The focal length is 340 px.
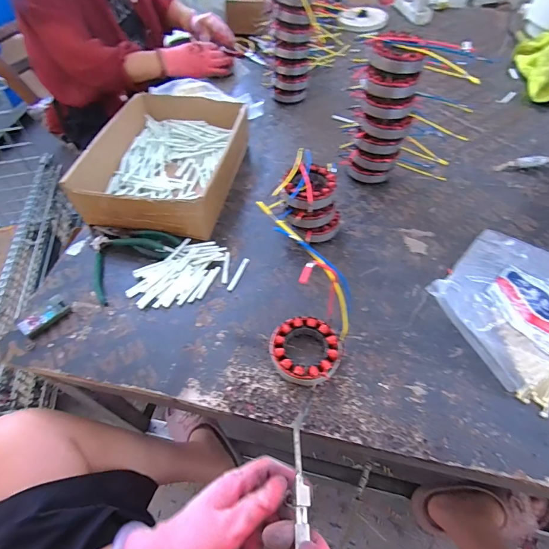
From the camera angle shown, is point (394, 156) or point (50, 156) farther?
point (50, 156)

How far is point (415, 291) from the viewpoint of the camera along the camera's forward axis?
20.30 inches

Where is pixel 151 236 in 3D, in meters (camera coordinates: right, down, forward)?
(-0.212, -0.065, 0.574)

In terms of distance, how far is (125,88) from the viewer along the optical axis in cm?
83.2

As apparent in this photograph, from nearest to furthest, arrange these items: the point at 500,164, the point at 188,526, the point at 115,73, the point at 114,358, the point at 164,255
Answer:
the point at 188,526, the point at 114,358, the point at 164,255, the point at 500,164, the point at 115,73

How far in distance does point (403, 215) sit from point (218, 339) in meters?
0.40

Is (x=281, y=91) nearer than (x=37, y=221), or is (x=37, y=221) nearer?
(x=281, y=91)

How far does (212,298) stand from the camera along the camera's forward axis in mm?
503

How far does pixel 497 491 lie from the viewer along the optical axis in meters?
0.63

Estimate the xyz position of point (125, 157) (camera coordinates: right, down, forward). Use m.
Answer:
(-0.295, -0.228, 0.661)

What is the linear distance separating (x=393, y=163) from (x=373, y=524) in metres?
0.80

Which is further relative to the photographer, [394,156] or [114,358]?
[394,156]

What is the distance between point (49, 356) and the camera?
1.453 ft

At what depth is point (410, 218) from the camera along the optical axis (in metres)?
0.61

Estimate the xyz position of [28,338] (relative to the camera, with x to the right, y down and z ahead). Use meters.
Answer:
(-0.344, 0.090, 0.456)

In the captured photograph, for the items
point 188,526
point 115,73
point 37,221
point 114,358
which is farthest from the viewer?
point 37,221

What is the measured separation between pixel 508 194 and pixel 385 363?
42.8 cm

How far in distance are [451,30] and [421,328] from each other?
108.5cm

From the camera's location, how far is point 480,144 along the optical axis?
28.67 inches

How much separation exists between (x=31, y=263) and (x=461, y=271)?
99.4 centimetres

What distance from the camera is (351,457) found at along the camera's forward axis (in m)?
0.85

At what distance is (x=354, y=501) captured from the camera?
2.656ft

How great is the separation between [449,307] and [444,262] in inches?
5.87
